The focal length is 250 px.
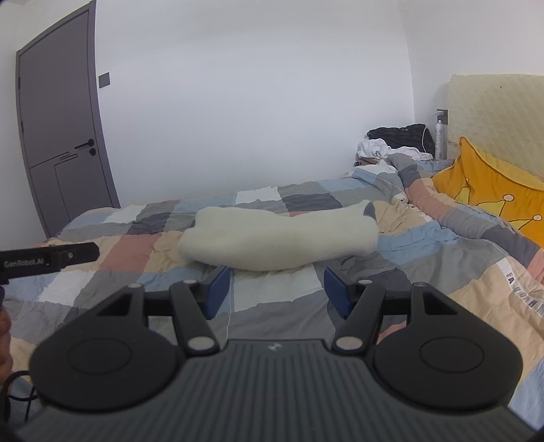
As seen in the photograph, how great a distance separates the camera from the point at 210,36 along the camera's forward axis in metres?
1.200

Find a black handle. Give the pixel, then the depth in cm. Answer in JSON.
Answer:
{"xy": [90, 142], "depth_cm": 131.9}

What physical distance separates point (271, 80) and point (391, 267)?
4.170ft

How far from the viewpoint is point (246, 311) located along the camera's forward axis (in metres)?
0.434

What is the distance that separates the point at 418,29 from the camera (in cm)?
112.2

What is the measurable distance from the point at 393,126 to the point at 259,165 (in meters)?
0.961

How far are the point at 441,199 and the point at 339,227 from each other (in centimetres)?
47.5

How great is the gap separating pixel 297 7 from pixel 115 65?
1220 mm

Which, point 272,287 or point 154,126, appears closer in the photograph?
point 272,287

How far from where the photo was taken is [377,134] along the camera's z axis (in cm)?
142.5

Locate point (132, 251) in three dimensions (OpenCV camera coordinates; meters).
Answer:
(-0.441, 0.120, 0.671)

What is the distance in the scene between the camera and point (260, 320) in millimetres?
408

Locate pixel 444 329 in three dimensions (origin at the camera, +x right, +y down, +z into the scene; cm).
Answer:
(4.8, 3.3, 5.4)

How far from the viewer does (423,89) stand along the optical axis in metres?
1.345

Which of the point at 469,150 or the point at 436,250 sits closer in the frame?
the point at 436,250

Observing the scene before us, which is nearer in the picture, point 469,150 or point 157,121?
point 469,150

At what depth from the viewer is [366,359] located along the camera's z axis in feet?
0.174

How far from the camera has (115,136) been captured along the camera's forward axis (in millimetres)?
1339
